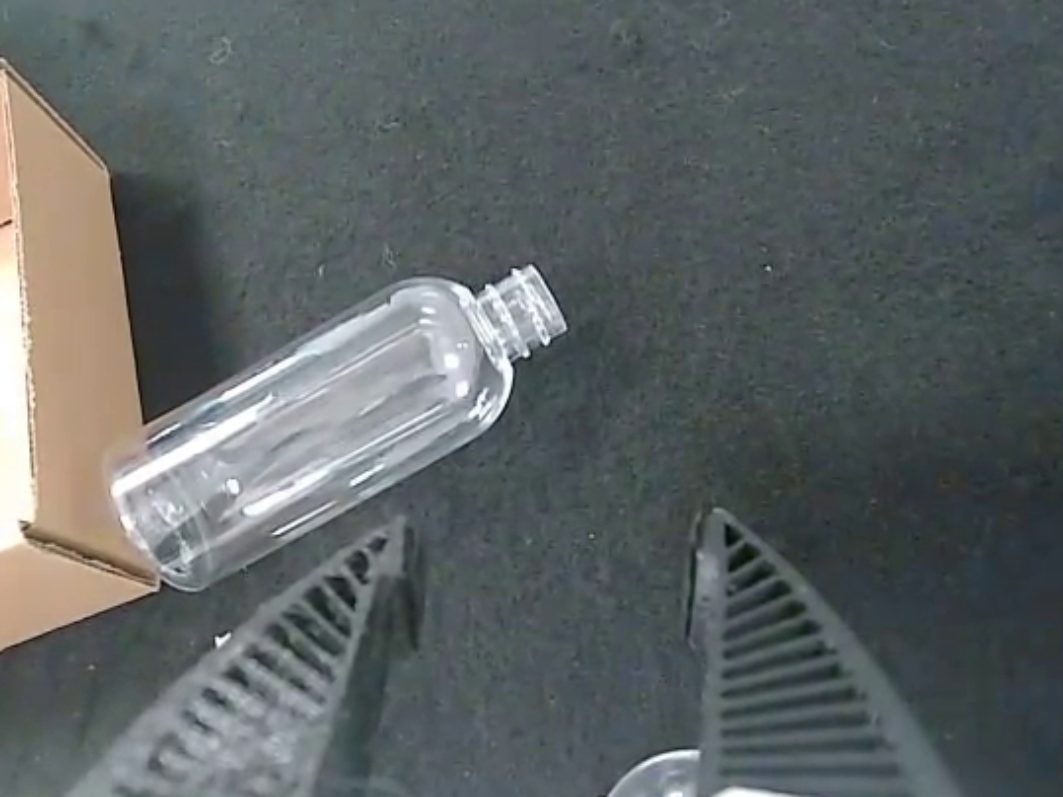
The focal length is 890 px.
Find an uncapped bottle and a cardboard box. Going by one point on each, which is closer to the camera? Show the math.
Uncapped bottle: at (326, 429), depth ≈ 20.3 cm
Cardboard box: at (62, 300), depth ≈ 23.2 cm
Comparison: 20.3 < 23.2
Closer: uncapped bottle
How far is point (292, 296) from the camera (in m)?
0.26
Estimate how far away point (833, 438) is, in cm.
20.8
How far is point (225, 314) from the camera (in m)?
0.27
